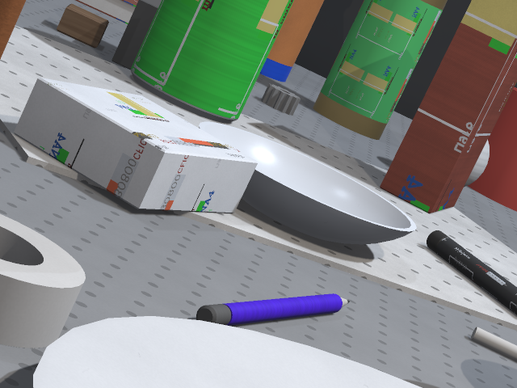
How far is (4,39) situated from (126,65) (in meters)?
0.494

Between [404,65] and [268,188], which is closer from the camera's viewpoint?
[268,188]

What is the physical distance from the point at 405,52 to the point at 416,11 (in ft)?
0.112

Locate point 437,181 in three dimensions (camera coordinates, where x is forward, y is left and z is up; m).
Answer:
(0.971, -0.114, 0.008)

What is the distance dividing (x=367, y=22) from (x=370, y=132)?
8.9 centimetres

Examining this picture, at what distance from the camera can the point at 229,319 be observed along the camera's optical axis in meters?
0.524

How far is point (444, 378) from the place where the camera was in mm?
601

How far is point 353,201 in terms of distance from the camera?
2.607 ft

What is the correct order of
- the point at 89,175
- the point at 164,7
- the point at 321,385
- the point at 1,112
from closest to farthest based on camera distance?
the point at 321,385
the point at 89,175
the point at 1,112
the point at 164,7

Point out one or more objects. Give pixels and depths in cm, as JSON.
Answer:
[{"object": "block", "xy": [82, 25], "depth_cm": 101.3}, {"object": "gear", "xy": [280, 99], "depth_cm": 113.9}]

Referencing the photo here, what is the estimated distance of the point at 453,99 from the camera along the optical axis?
0.966 metres

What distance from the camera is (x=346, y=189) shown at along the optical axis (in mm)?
801

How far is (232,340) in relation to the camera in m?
0.460

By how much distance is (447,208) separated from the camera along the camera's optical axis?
1.033 metres

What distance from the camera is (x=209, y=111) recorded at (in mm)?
926

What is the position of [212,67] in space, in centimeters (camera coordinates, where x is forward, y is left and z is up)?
(91.7, 2.7, 7.6)

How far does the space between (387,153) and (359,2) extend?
37.5 cm

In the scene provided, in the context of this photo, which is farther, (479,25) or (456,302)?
(479,25)
